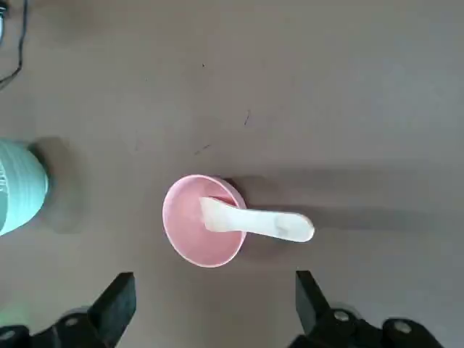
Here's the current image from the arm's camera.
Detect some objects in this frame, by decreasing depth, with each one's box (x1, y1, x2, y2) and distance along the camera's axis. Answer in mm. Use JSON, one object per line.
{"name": "light blue cup", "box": [0, 139, 49, 236], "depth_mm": 501}
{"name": "pink bowl", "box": [162, 175, 246, 268], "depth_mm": 393}
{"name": "white spatula", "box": [199, 197, 315, 242], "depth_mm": 369}

